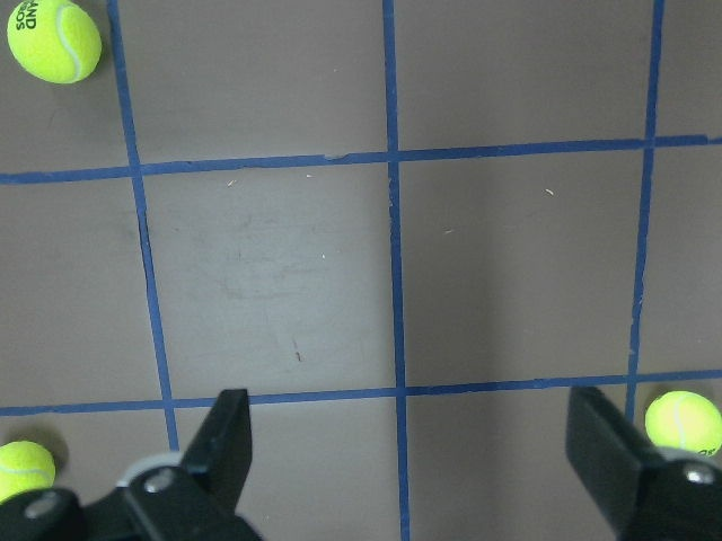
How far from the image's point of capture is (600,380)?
0.540m

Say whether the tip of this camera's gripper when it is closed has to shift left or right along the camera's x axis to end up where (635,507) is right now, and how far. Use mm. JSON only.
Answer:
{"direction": "right", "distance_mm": 40}

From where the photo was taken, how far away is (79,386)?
53.1 cm

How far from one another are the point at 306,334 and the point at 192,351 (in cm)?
11.5

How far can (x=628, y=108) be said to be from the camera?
480 mm

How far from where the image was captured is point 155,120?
0.474 metres

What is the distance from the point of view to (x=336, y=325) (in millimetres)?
522

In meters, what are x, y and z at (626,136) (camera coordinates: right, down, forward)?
(0.236, -0.122, 0.486)

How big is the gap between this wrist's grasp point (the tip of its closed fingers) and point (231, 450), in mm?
56

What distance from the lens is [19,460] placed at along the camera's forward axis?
50.1 cm

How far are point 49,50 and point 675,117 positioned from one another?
53.5 centimetres

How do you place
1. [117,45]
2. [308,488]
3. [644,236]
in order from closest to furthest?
[117,45] < [644,236] < [308,488]

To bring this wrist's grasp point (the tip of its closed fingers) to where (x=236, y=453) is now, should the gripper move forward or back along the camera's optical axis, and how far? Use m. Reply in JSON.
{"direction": "back", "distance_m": 0.030}

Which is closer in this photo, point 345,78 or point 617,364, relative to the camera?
point 345,78

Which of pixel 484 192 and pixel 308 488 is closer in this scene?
pixel 484 192

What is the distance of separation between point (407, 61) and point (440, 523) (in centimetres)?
47.7

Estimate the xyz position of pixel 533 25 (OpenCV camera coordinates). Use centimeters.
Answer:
(14.3, -21.4, 46.2)

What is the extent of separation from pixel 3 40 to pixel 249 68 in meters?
0.214

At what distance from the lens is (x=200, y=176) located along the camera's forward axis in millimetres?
486

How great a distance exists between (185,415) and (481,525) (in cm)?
33.9

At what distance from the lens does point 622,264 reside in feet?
1.682

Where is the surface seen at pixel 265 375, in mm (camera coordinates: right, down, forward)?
(-105, 108, 532)

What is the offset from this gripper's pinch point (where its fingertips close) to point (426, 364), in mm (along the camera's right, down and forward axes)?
(46, 58, 374)

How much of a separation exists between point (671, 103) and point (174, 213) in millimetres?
469

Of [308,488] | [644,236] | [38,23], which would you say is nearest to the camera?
[38,23]

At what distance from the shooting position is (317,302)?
1.693ft

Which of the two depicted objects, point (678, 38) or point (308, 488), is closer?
point (678, 38)
